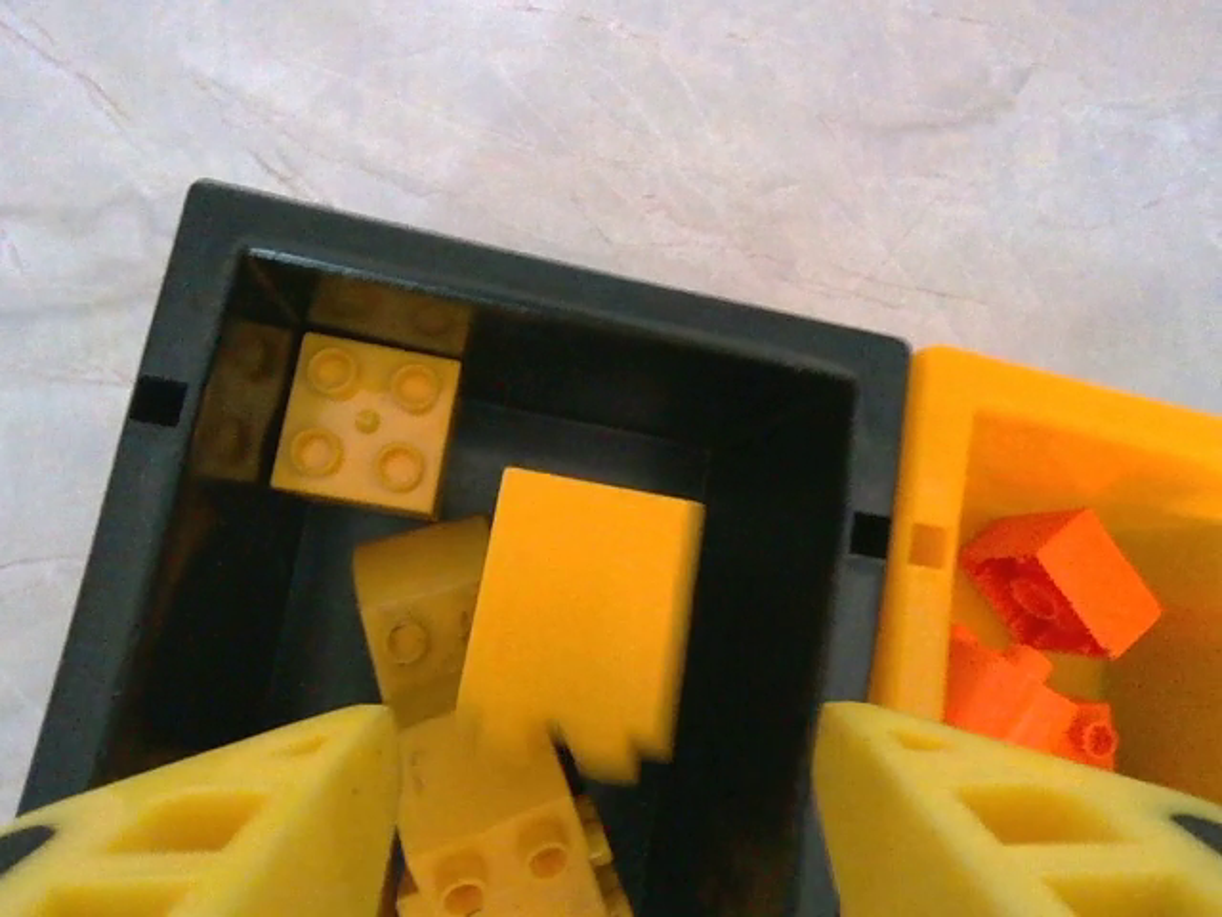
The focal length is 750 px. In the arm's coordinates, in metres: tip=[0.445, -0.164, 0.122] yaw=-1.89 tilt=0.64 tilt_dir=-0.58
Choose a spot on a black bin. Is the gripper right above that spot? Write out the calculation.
Black bin: at (573, 325)
Going straight down, the gripper lands at: (529, 665)
Offset right in the picture ≈ -0.001 m
Offset up in the picture ≈ 0.062 m
Picture right, in the arm's axes = (cos(yaw), sin(yaw)) = (cos(-1.89), sin(-1.89)) = (-0.314, -0.949)
Picture up, in the arm's axes = (-sin(yaw), cos(yaw)) = (0.949, -0.314)
Move = offset right · picture right + offset up · picture up = -0.001 · (-0.314, -0.949) + 0.062 · (0.949, -0.314) = (0.059, -0.019) m
Target = tip + move = (0.445, -0.164) + (0.059, -0.019) = (0.504, -0.183) m
Distance to move = √(0.059² + (-0.019)²) = 0.062 m
Lined up (within 0.02 m)? 0.062 ≥ 0.02, so no
